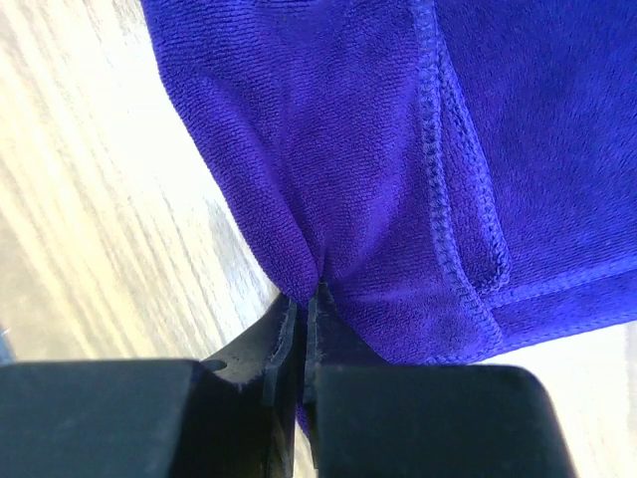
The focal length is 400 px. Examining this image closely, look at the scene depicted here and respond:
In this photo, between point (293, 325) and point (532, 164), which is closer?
point (293, 325)

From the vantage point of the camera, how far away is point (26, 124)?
0.492 feet

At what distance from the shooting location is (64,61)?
0.145 metres

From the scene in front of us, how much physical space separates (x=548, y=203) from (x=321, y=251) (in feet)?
0.271

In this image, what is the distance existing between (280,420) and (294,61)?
0.355 ft

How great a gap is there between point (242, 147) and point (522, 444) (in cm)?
11.0

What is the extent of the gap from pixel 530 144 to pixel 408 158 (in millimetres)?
45

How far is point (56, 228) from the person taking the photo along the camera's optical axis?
0.156 m

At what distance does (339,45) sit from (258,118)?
0.035m

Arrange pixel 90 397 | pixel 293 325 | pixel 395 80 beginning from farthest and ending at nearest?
pixel 395 80 > pixel 293 325 > pixel 90 397

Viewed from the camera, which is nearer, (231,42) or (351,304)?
(231,42)

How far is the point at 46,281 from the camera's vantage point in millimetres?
161

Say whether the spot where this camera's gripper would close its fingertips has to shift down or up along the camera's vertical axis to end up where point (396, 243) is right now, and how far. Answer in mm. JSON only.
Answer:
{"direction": "up", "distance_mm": 19}

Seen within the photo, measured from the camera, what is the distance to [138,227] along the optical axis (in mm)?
154

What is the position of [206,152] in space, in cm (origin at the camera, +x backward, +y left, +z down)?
(-12.3, 3.6, -2.8)

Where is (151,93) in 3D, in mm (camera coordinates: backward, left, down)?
(-145, 63, -55)

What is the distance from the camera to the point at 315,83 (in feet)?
0.425

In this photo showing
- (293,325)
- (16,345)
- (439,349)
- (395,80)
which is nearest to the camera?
(293,325)

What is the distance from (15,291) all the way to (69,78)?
3.54 inches

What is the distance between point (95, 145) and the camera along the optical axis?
0.491 feet

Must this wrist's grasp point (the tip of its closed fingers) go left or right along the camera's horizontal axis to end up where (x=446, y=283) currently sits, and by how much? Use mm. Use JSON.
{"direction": "right", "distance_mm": 48}

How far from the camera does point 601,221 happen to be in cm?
13.8

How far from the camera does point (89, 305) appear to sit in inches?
6.36

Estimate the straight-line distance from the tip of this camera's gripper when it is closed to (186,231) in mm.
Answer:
53

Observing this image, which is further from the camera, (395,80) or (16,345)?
(16,345)

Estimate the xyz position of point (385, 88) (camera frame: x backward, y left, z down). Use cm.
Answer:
(-12.6, -2.1, -4.9)

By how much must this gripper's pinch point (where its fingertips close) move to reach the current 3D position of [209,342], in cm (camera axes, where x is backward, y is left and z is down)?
(-1.2, 4.0, 2.2)
